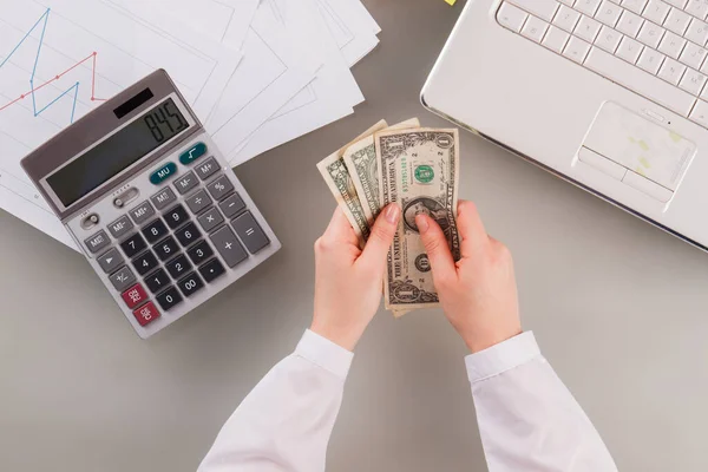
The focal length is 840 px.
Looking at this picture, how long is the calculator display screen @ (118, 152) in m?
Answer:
0.125 m
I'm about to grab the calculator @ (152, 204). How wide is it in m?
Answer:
0.143 m
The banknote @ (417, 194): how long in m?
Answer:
0.155 m
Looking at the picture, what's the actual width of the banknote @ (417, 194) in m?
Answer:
0.063 m
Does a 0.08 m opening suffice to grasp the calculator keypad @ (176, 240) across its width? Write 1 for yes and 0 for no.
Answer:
0
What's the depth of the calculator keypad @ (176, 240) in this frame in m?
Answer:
0.724 m
